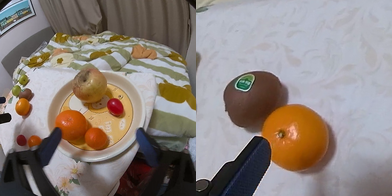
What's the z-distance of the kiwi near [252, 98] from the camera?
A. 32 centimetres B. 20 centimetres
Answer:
B.
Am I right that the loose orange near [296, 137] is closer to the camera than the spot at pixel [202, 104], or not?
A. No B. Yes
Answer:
B.
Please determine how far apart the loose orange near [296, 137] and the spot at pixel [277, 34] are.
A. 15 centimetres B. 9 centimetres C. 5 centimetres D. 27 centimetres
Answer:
A.
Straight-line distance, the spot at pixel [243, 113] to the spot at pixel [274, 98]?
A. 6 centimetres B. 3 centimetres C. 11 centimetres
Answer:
B.
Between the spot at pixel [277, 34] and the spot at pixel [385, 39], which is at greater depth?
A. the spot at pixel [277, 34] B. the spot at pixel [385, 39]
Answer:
A.
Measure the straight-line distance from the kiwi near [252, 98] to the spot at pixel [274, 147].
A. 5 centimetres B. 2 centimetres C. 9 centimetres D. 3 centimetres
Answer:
A.
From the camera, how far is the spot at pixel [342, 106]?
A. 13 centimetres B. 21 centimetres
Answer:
B.
